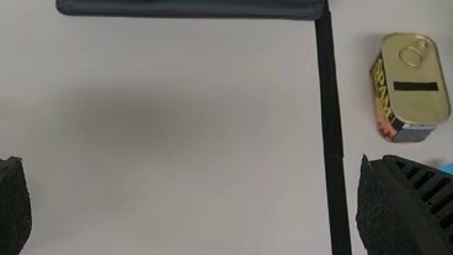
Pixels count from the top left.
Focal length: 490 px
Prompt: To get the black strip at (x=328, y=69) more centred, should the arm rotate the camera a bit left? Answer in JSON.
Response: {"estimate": "no"}

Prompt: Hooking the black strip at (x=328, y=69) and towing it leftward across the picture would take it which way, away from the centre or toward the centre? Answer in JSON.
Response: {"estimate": "toward the centre"}

